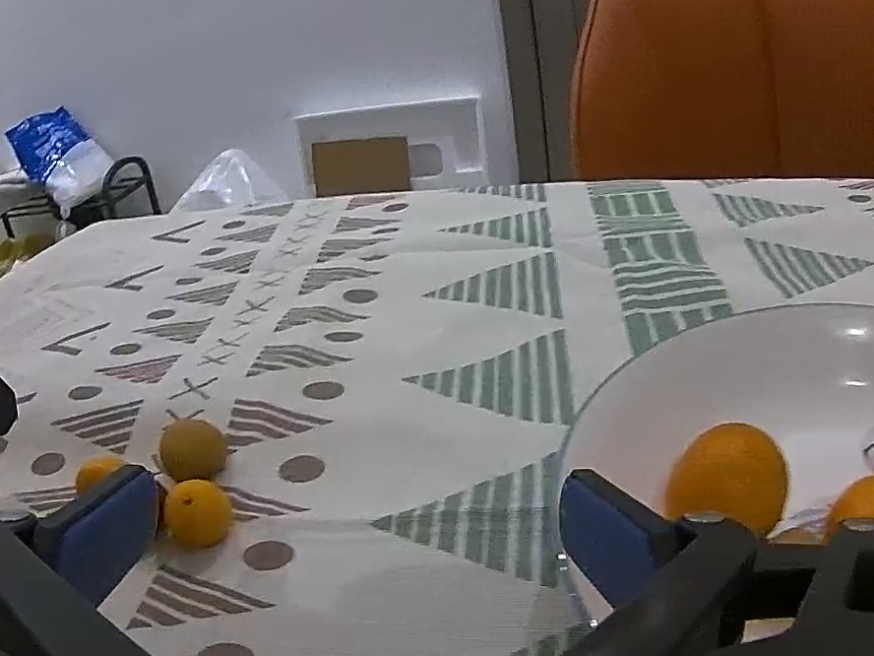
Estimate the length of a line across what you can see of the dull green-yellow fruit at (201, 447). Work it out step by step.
Real size ≈ 2.9 cm
Opposite edges: (158, 452), (227, 445)
Apparent size = sqrt((227 - 158)^2 + (452 - 445)^2) = 69 px
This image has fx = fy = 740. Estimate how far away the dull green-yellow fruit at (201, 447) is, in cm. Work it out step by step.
Depth = focal length * real size / apparent size = 740 * 2.9 / 69 = 31.1 cm
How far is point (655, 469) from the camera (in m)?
0.222
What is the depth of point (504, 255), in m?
0.424
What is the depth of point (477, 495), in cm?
25.4
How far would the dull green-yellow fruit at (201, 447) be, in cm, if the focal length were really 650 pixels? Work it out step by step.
Depth = focal length * real size / apparent size = 650 * 2.9 / 69 = 27.3 cm
